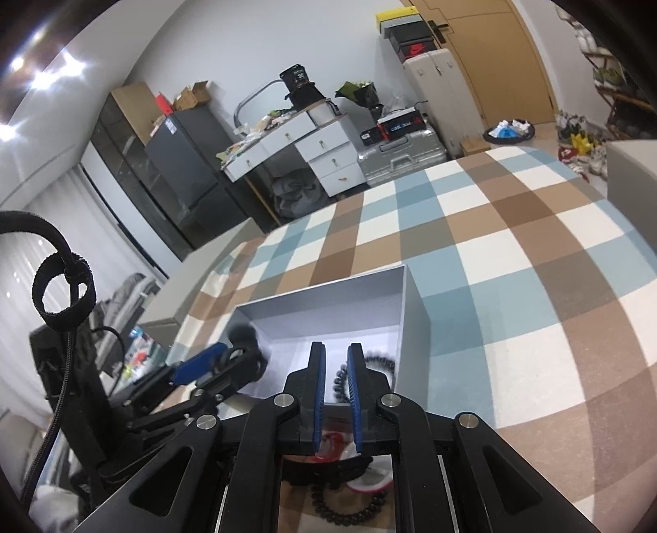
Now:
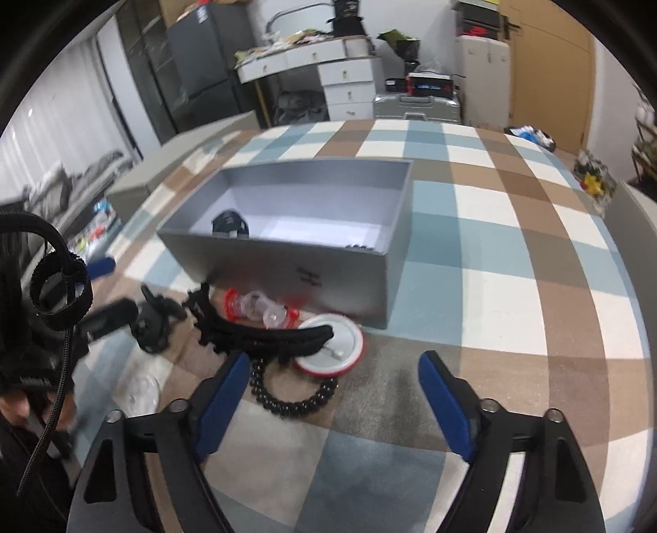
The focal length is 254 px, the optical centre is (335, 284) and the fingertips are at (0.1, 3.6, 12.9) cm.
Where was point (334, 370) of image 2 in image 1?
[381, 485]
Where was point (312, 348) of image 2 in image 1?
[357, 473]
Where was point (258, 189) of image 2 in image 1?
[276, 318]
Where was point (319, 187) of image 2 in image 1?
[329, 309]
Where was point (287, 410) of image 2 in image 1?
[348, 521]
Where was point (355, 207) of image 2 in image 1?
[369, 317]
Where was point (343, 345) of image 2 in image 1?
[384, 463]
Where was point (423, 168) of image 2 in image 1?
[422, 236]
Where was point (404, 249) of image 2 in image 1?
[426, 345]
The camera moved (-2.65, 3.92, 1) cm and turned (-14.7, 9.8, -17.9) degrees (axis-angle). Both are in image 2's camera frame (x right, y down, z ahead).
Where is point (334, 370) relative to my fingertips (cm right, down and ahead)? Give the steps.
In image 1: (381, 485)
Lens distortion: too large to triangulate
Estimated depth ≈ 12.5 cm
Right of the camera ≈ 0.0 cm
Down from the camera ≈ 4.4 cm
From the fingertips = (right, down, depth) - fingertips = (0.0, 4.4, 12.5) - (0.1, 3.6, 12.9) = (-0.1, 0.8, -0.4) cm
Between the fingers? yes
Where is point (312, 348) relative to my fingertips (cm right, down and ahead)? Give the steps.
In image 1: (357, 473)
Lens distortion: too large to triangulate
Estimated depth ≈ 12.8 cm
Right of the camera = (x - centre x) · depth / focal length = (312 - 335) · 12.8 / 254 = -1.2 cm
Down from the camera = (y - centre y) · depth / focal length = (348 - 284) · 12.8 / 254 = 3.2 cm
From the fingertips = (right, down, depth) - fingertips = (-1.2, 3.2, 12.8) - (0.1, 3.6, 12.9) = (-1.3, -0.4, -0.1) cm
Between the fingers? yes
